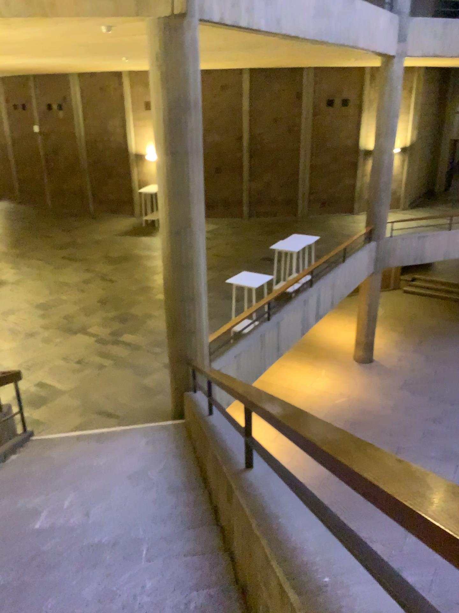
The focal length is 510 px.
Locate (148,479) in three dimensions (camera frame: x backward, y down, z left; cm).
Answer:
(-395, 138, 62)

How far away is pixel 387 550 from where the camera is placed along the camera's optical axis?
1.04 meters

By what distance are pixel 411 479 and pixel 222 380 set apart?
179 cm

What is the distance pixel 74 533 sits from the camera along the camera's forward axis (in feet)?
9.90

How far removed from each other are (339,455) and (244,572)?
45.8 inches

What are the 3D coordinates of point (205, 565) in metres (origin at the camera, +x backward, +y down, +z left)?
(-2.38, 1.23, 0.11)

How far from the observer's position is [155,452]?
186 inches

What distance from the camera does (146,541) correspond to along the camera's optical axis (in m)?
2.86

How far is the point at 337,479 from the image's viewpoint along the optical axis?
1202 millimetres

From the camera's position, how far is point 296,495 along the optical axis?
5.35 ft

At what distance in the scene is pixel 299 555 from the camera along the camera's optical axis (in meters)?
1.55

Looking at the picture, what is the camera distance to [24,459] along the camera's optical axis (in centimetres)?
484

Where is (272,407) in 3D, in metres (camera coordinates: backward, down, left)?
(-1.72, 0.36, -0.15)

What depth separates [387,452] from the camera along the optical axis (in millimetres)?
1058

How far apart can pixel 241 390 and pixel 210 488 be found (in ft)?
4.49
